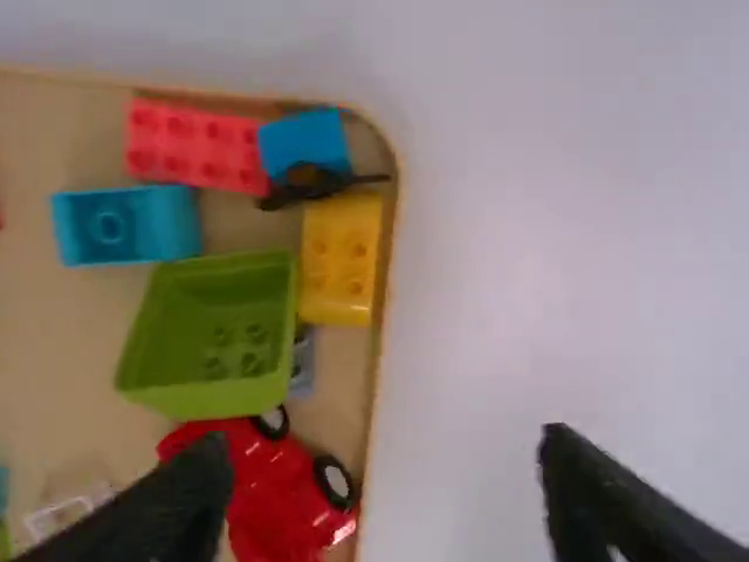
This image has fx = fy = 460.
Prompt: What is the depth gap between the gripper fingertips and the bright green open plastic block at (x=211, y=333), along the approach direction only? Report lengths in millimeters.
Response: 92 mm

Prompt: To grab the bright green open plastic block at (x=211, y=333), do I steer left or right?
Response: left

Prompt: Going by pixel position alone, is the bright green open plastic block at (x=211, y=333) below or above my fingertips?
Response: above

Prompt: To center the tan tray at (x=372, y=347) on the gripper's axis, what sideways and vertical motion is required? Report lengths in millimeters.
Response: left 6 mm and down 50 mm

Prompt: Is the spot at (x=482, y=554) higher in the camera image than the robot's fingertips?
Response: no

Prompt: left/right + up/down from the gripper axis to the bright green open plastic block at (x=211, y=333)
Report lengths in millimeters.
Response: left 73 mm and down 29 mm

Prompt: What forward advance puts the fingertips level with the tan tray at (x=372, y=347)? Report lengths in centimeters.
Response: 11.3 cm

